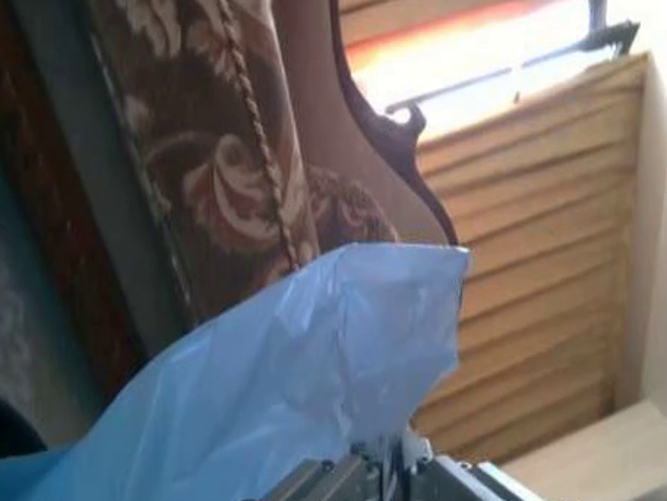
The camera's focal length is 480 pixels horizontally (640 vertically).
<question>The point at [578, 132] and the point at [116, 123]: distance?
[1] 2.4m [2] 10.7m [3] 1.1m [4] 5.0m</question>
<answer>1</answer>
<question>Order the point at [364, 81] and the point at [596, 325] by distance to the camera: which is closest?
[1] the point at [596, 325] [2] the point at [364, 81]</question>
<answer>2</answer>
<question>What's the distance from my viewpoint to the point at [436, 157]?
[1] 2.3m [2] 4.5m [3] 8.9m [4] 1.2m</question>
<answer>1</answer>
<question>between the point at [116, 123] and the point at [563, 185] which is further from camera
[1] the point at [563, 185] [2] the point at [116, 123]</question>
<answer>1</answer>
